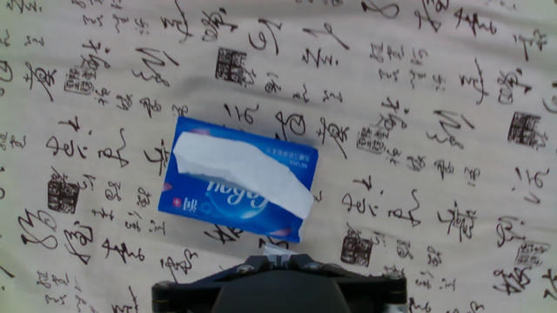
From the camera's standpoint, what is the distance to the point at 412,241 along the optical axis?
16.41 inches

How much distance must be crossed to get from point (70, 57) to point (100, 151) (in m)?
0.10

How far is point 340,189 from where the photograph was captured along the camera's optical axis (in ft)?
1.36

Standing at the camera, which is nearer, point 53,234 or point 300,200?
point 300,200

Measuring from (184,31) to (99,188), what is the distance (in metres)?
0.19

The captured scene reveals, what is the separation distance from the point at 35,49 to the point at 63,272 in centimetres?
23.5

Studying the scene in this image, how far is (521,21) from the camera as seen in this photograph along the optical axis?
404 mm

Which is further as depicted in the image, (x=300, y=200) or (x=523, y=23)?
(x=523, y=23)

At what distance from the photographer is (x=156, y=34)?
0.41m

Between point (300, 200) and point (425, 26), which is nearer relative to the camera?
point (300, 200)

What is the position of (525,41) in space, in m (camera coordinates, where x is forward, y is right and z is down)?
(0.405, 0.251, -0.125)

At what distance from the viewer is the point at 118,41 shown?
40.6cm

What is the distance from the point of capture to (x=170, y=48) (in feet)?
1.33

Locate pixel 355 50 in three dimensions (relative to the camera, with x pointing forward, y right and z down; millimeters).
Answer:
(408, 76, -115)

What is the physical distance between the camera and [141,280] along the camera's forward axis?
1.377 feet

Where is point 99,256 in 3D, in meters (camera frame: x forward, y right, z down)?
(0.417, -0.193, 0.100)

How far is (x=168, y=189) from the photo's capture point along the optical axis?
37.0 cm

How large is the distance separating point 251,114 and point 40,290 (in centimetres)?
29.4

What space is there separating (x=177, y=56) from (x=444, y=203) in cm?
31.7

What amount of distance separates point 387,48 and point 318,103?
0.09 metres

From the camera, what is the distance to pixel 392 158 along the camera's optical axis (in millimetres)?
414
